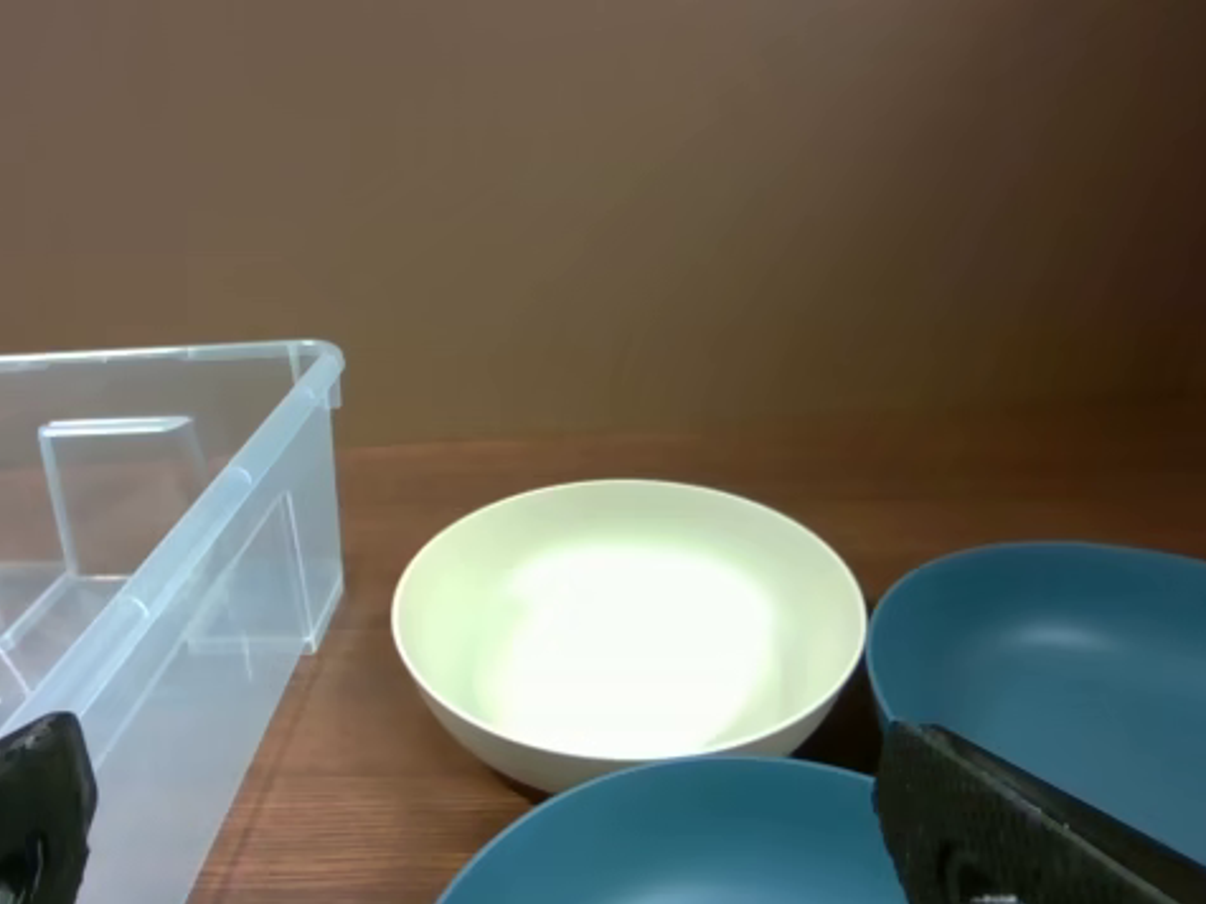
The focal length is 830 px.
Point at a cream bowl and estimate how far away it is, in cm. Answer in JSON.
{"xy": [633, 618], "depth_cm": 42.0}
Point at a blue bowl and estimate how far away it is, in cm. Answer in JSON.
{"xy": [1118, 661], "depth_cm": 35.6}
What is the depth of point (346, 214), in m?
0.57
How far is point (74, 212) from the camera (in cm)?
57.1
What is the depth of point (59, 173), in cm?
56.0
